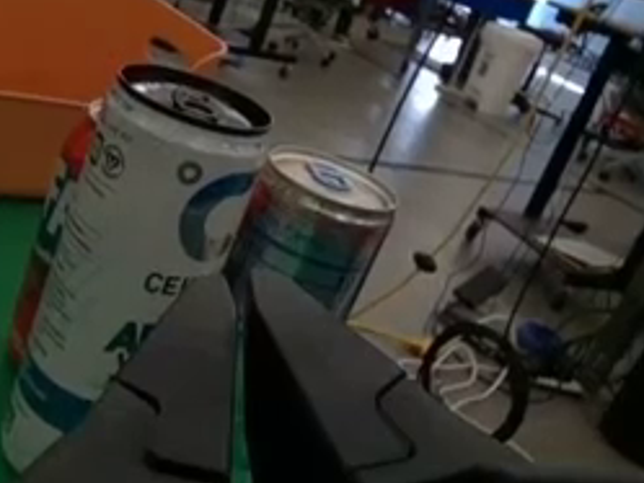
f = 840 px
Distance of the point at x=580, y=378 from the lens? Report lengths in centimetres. Around 276.0 cm.
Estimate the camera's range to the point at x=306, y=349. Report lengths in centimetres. Approximately 8.5 cm.
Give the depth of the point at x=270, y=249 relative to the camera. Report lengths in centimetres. Depth: 33.0 cm.
